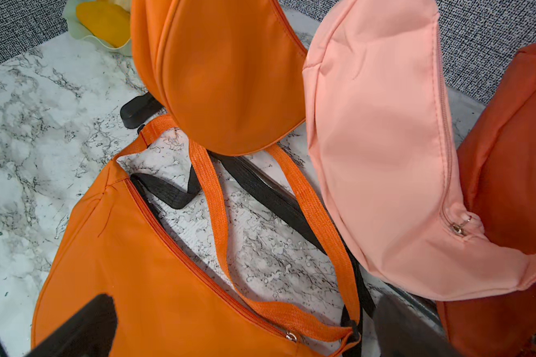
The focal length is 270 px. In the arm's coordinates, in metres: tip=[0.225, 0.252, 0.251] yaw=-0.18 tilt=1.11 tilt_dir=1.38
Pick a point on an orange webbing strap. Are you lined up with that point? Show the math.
Orange webbing strap: pixel (279, 312)
Spot straight below the gripper: (242, 354)
Gap right in the picture ≈ 0.040 m
Gap up in the picture ≈ 0.037 m
Picture right, in the arm's axes = (cos(yaw), sin(yaw)) = (cos(-0.18), sin(-0.18)) = (0.984, -0.179)
Picture up, in the arm's axes = (-sin(yaw), cos(yaw)) = (0.179, 0.984)
Move = gap right × picture right + gap up × picture up = 0.040 × (0.984, -0.179) + 0.037 × (0.179, 0.984) = (0.046, 0.029) m
New position = tip + move = (0.225, 0.252) + (0.046, 0.029) = (0.271, 0.281) m
Distance to move = √(0.046² + 0.029²) = 0.054 m
Lined up (within 0.02 m)? 0.054 ≥ 0.02, so no
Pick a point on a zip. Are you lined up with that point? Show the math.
Zip: pixel (252, 317)
Spot straight below the gripper: (242, 354)
Gap right in the picture ≈ 0.011 m
Gap up in the picture ≈ 0.030 m
Picture right, in the arm's axes = (cos(yaw), sin(yaw)) = (cos(-0.18), sin(-0.18)) = (0.984, -0.179)
Picture up, in the arm's axes = (-sin(yaw), cos(yaw)) = (0.179, 0.984)
Move = gap right × picture right + gap up × picture up = 0.011 × (0.984, -0.179) + 0.030 × (0.179, 0.984) = (0.016, 0.028) m
New position = tip + move = (0.225, 0.252) + (0.016, 0.028) = (0.241, 0.280) m
Distance to move = √(0.016² + 0.028²) = 0.032 m
Lined up (within 0.02 m)? 0.032 ≥ 0.02, so no
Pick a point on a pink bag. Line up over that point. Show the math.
Pink bag: pixel (376, 103)
Spot straight below the gripper: (242, 354)
Gap right in the picture ≈ 0.102 m
Gap up in the picture ≈ 0.145 m
Picture right, in the arm's axes = (cos(yaw), sin(yaw)) = (cos(-0.18), sin(-0.18)) = (0.984, -0.179)
Picture up, in the arm's axes = (-sin(yaw), cos(yaw)) = (0.179, 0.984)
Move = gap right × picture right + gap up × picture up = 0.102 × (0.984, -0.179) + 0.145 × (0.179, 0.984) = (0.126, 0.124) m
New position = tip + move = (0.225, 0.252) + (0.126, 0.124) = (0.351, 0.376) m
Distance to move = √(0.126² + 0.124²) = 0.177 m
Lined up to begin with (within 0.02 m)? 0.177 ≥ 0.02, so no
